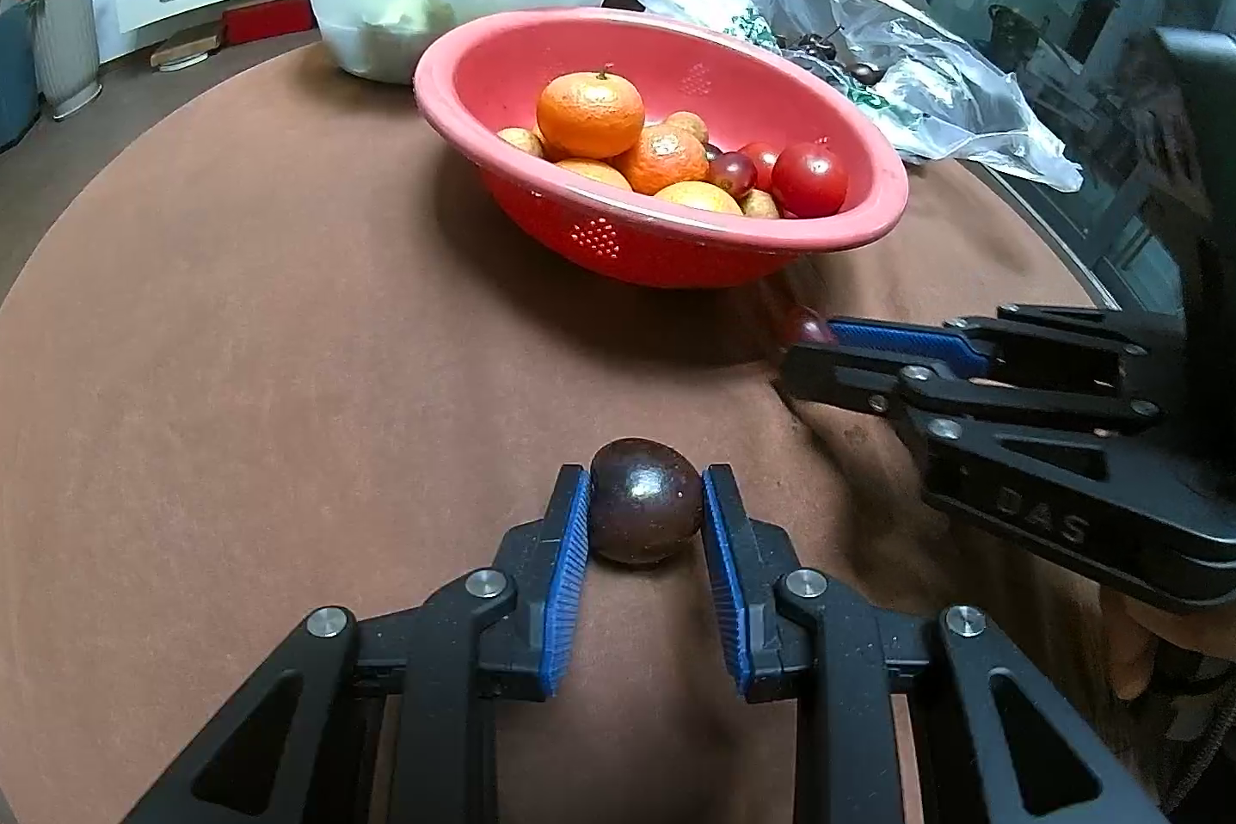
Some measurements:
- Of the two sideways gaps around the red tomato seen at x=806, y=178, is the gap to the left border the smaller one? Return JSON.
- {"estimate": "no"}
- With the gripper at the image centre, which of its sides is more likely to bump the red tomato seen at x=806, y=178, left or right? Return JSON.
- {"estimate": "right"}
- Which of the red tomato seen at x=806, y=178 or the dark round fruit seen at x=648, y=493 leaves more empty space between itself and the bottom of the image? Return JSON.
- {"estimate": "the red tomato"}
